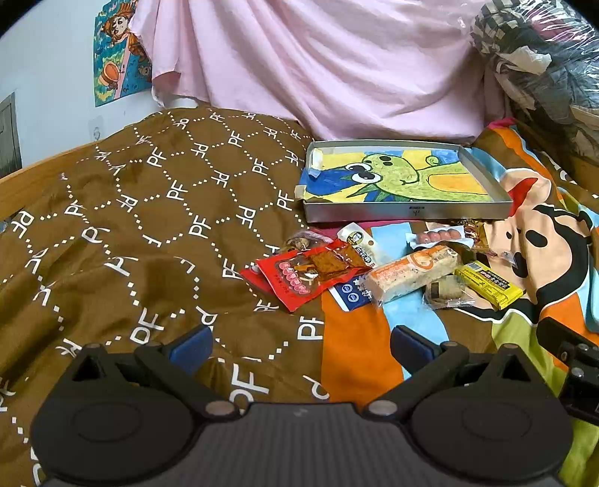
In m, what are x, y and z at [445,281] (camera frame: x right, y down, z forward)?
(0.174, 0.027, 0.305)

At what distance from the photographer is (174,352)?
0.095m

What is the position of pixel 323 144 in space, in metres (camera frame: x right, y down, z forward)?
(0.047, -0.248, 0.562)

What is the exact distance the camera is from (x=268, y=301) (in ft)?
1.017

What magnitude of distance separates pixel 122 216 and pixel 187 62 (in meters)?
0.512

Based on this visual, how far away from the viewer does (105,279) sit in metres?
0.184

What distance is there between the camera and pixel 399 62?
530 millimetres

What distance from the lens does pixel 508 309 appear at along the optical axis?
25.7cm

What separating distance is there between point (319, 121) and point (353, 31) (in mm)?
264

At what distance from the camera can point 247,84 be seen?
0.532 meters

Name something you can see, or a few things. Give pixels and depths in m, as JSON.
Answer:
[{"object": "long orange-and-white bar", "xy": [412, 274], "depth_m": 0.291}, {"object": "pink sausage pack", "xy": [436, 236], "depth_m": 0.332}, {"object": "yellow packet", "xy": [489, 286], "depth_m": 0.291}, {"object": "shallow metal tray", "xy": [408, 212], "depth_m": 0.383}, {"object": "brown patterned quilt", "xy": [150, 210], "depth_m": 0.314}, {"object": "wrapped cookie", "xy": [446, 294], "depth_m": 0.288}]

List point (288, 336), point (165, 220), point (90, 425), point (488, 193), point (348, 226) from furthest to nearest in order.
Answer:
1. point (488, 193)
2. point (348, 226)
3. point (165, 220)
4. point (288, 336)
5. point (90, 425)

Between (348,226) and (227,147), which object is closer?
(348,226)

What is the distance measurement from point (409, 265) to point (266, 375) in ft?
0.679

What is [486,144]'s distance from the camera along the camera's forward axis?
19.72 inches

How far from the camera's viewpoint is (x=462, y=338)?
23.8 centimetres

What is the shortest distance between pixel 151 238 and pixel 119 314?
0.458 ft

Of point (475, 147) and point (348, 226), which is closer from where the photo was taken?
point (348, 226)
